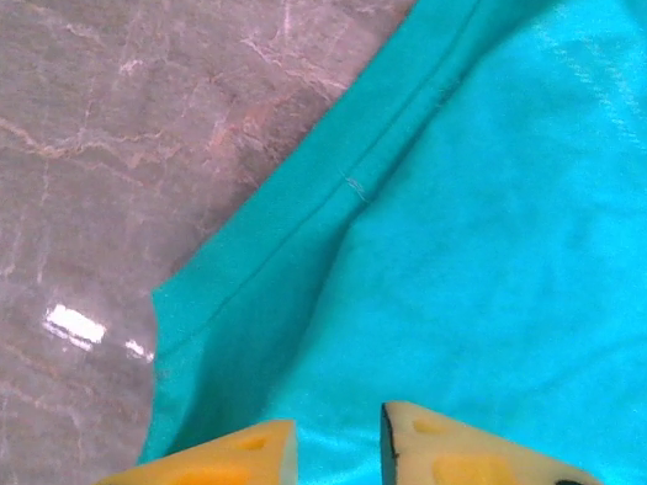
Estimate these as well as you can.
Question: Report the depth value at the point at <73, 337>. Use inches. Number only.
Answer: 5.6

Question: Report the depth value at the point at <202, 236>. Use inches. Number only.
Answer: 5.5

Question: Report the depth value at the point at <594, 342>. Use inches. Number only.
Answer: 6.1

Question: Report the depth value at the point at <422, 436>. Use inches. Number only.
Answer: 2.8

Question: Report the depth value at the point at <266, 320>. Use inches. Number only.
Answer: 5.7

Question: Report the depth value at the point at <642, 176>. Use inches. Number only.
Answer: 5.6

